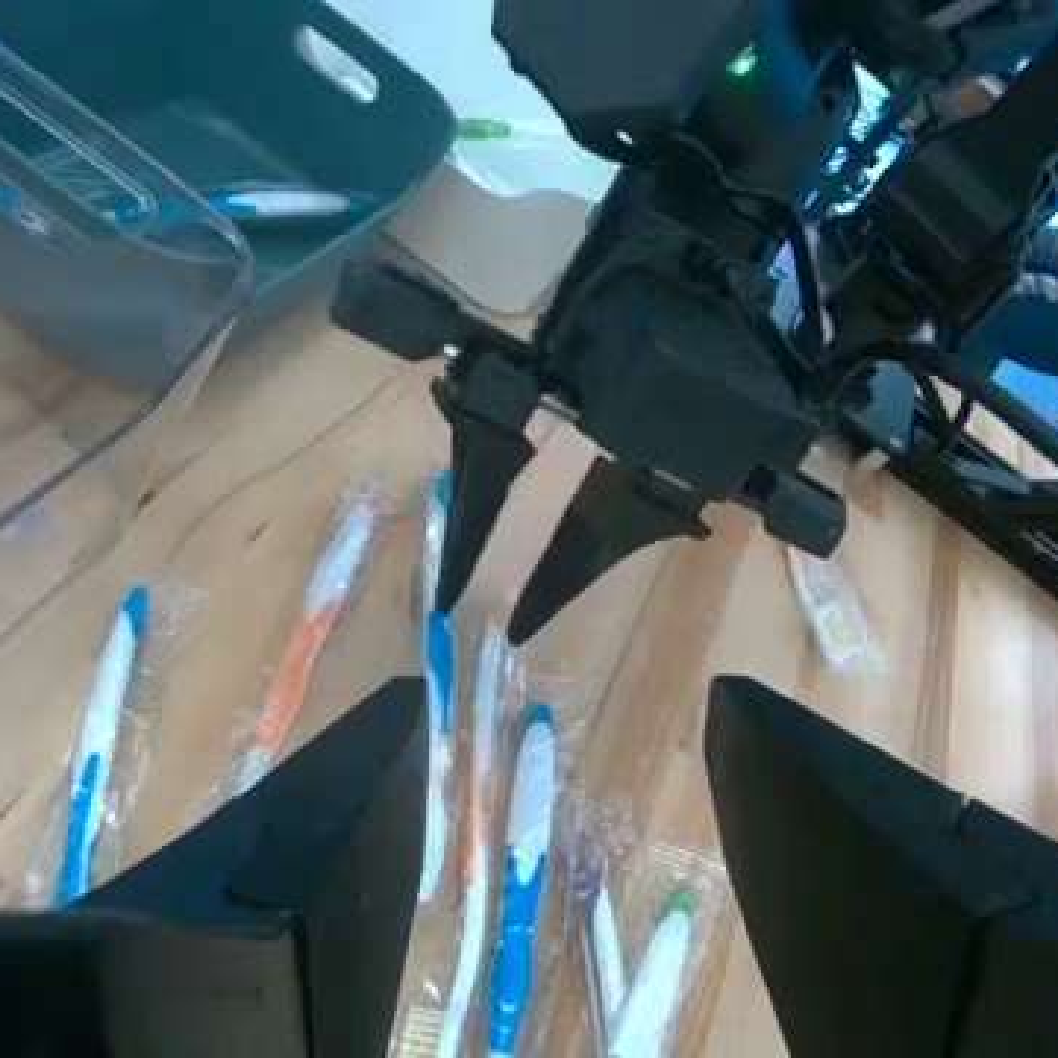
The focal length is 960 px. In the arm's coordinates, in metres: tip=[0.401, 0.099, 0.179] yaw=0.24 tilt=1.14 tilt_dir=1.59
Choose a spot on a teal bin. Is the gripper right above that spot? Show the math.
Teal bin: pixel (10, 86)
Spot straight below the gripper: below the picture
Error right in the picture ≈ -0.128 m
Error up in the picture ≈ 0.218 m
Picture right, in the arm's axes = (cos(yaw), sin(yaw)) = (cos(0.24), sin(0.24)) = (0.971, 0.238)
Picture up, in the arm's axes = (-sin(yaw), cos(yaw)) = (-0.238, 0.971)
Move = error right × picture right + error up × picture up = -0.128 × (0.971, 0.238) + 0.218 × (-0.238, 0.971) = (-0.176, 0.181) m
Goal = tip + move = (0.401, 0.099) + (-0.176, 0.181) = (0.225, 0.280) m
Distance to move = √((-0.176)² + 0.181²) = 0.252 m
Lined up (within 0.02 m)? 0.252 ≥ 0.02, so no
